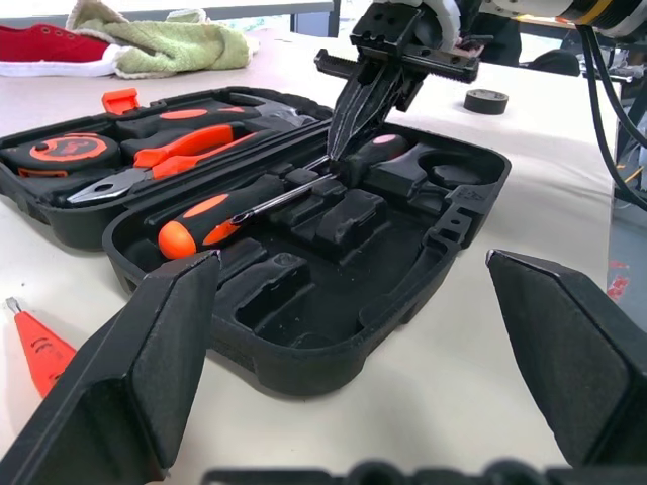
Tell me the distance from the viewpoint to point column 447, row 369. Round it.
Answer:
About 16 cm
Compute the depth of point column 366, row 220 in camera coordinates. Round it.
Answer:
About 22 cm
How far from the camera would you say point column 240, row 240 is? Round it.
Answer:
About 21 cm
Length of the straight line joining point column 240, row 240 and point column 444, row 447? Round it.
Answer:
About 13 cm
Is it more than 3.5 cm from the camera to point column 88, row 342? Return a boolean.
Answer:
True
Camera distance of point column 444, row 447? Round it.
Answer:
About 13 cm
